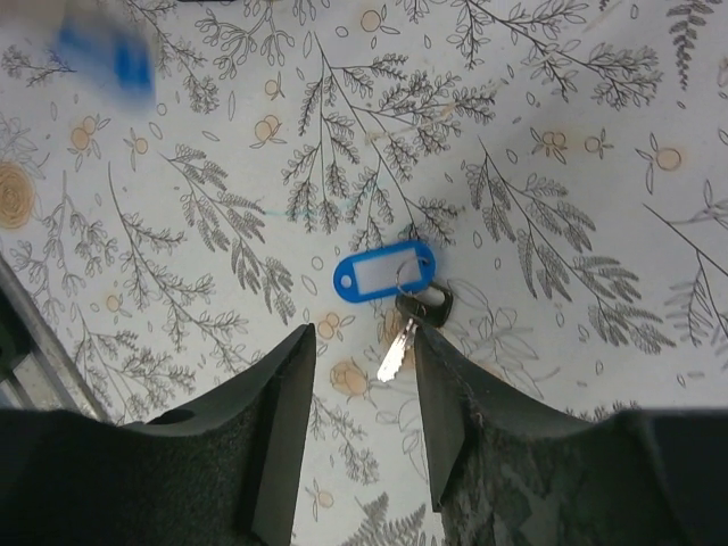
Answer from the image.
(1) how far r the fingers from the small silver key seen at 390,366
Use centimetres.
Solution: Approx. 6.3 centimeters.
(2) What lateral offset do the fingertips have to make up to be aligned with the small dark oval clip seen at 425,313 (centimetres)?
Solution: Right: 2.6 centimeters.
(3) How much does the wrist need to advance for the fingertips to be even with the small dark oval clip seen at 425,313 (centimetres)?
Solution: Approx. 3.4 centimeters.
